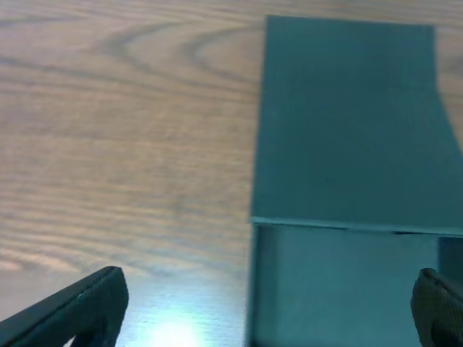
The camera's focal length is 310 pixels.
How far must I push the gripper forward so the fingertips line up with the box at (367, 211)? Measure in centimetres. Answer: I'd say 15.3cm.
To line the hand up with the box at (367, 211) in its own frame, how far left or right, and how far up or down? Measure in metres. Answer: You'd move 0.085m right and 0.072m down.
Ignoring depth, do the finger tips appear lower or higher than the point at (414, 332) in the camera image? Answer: In the camera image, the finger tips appear higher than the point at (414, 332).
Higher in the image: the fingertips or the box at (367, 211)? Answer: In the image, the box at (367, 211) appears higher than the fingertips.
